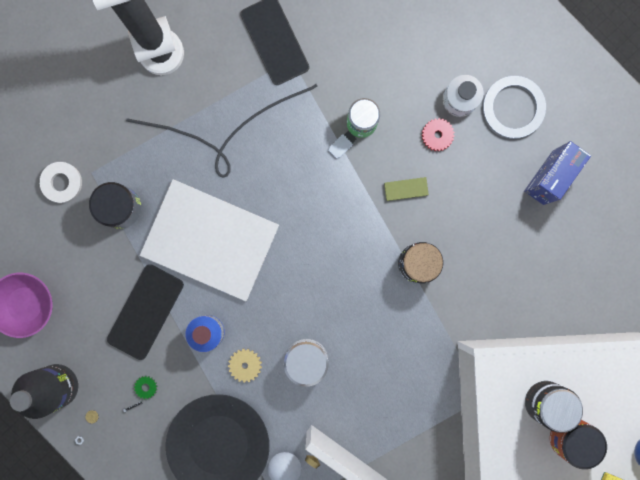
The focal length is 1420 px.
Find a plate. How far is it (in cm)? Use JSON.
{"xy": [217, 440], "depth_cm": 244.7}
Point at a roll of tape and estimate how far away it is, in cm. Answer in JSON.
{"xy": [49, 178], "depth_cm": 244.5}
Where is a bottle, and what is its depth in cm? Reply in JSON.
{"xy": [44, 391], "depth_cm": 223.5}
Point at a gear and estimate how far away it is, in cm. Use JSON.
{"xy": [151, 387], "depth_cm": 244.7}
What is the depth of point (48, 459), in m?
3.27
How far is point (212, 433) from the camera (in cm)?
244.7
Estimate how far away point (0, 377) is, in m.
2.46
